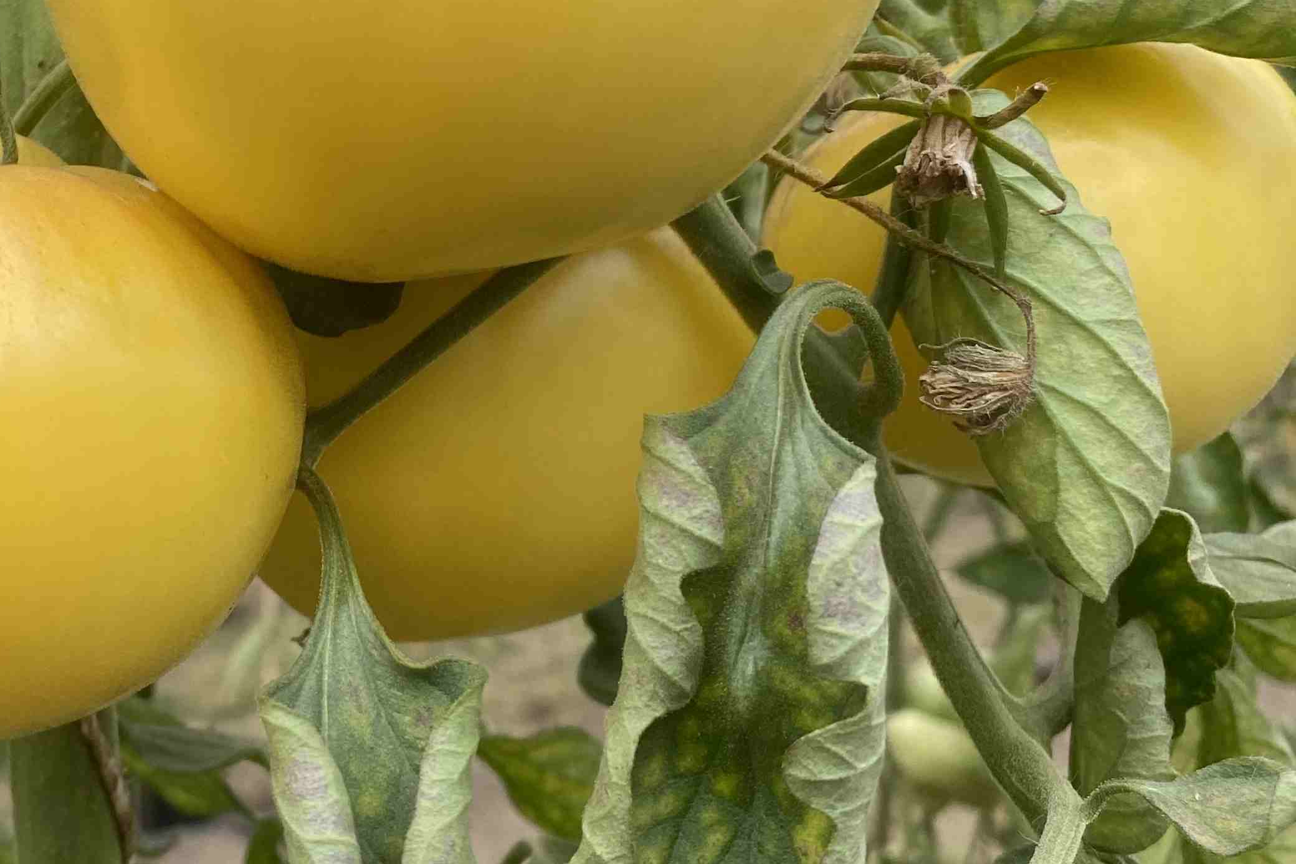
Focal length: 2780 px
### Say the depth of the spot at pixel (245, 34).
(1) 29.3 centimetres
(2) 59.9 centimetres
(1) 29.3 centimetres

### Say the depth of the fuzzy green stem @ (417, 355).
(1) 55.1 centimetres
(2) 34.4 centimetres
(2) 34.4 centimetres

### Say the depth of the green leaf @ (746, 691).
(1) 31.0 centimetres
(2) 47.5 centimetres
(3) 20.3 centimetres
(1) 31.0 centimetres

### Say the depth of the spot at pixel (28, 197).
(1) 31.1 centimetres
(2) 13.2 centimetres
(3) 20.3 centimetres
(1) 31.1 centimetres

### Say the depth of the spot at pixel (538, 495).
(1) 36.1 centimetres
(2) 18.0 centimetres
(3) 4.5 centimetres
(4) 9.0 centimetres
(1) 36.1 centimetres

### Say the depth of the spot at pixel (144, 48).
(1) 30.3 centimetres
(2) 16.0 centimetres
(1) 30.3 centimetres

